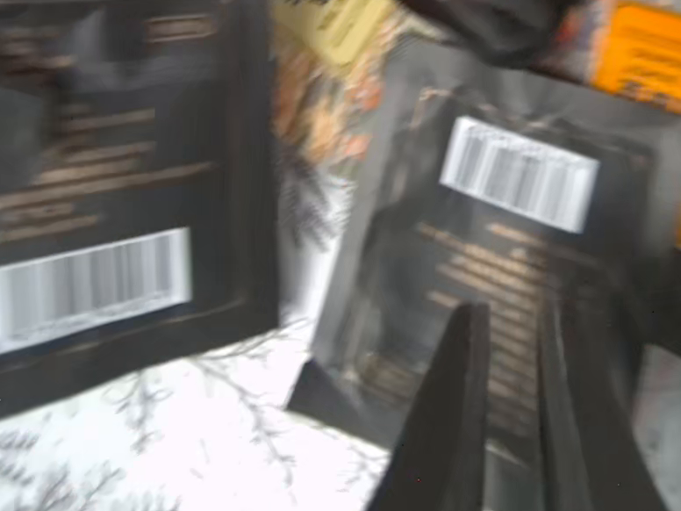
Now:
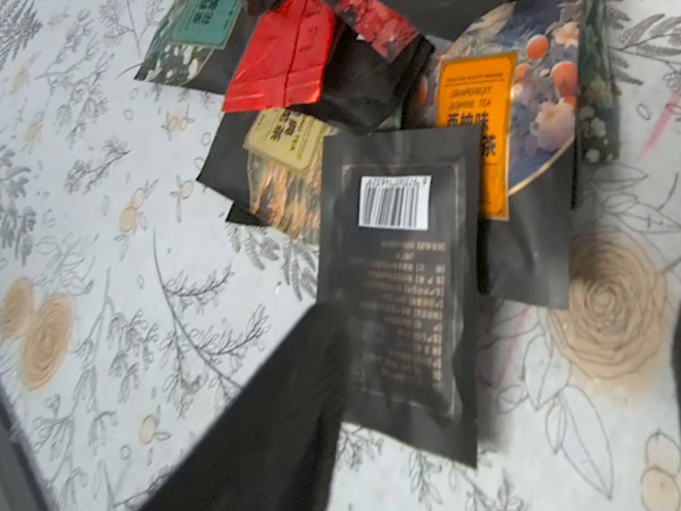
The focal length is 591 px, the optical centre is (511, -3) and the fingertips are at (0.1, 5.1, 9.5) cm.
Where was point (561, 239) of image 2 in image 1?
out of view
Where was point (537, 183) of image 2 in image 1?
out of view
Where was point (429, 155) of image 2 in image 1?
[596, 130]
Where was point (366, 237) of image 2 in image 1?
[456, 205]
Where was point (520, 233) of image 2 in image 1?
out of view
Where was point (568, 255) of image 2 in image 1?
out of view
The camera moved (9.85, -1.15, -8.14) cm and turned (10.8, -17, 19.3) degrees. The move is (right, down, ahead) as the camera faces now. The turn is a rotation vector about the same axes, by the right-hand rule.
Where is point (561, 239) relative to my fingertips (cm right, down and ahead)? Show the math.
Same point in image 1: out of view, so can't triangulate
Depth by eye ≈ 17.2 cm
Right of the camera ≈ 1.4 cm
Down from the camera ≈ 6.6 cm
From the fingertips = (right, down, depth) - fingertips = (1.4, 6.6, 17.2) - (0.1, 5.1, 9.5) = (1.3, 1.5, 7.7) cm
Would closing now pinch that exact spot? no
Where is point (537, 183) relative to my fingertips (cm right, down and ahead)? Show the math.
Same point in image 1: out of view, so can't triangulate
Depth by eye ≈ 17.9 cm
Right of the camera ≈ 0.8 cm
Down from the camera ≈ 5.3 cm
From the fingertips = (right, down, depth) - fingertips = (0.8, 5.3, 17.9) - (0.1, 5.1, 9.5) = (0.7, 0.2, 8.4) cm
Would closing now pinch that exact spot? no
